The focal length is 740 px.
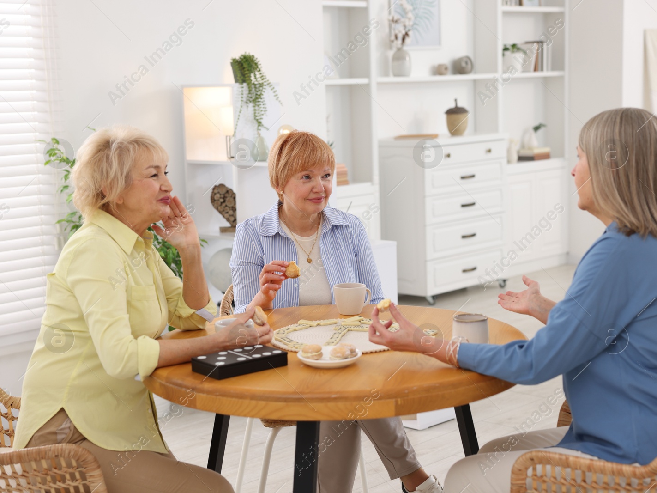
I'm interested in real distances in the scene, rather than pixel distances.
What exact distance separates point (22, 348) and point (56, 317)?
1878 mm

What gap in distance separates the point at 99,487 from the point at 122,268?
0.50m

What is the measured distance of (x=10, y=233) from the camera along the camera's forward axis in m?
3.38

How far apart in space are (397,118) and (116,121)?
116 inches

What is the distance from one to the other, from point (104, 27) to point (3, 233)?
3.72 ft

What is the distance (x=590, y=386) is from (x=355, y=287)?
776 mm

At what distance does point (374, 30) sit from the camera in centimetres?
575

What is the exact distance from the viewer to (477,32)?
655 cm

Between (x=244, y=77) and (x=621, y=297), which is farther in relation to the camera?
(x=244, y=77)

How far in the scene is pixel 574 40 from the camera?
6.87 m

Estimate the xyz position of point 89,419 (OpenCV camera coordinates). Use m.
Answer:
(-0.56, 0.40, 1.72)

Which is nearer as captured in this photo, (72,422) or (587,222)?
(72,422)

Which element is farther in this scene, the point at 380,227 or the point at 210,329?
the point at 380,227

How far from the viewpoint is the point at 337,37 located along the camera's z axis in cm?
569

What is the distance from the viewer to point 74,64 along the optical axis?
11.7 feet

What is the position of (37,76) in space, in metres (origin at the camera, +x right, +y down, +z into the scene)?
(-1.36, -0.79, 3.45)

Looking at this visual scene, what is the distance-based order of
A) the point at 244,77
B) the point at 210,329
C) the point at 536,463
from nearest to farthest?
the point at 536,463 < the point at 210,329 < the point at 244,77

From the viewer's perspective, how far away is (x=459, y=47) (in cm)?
651

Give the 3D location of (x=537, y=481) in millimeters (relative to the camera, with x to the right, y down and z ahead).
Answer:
(419, 471, 1471)

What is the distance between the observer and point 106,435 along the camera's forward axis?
5.67ft

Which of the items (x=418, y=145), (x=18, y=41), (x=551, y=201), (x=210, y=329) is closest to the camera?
(x=210, y=329)

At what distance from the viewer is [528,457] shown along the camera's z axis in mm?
1466

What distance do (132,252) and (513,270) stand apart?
17.2 feet
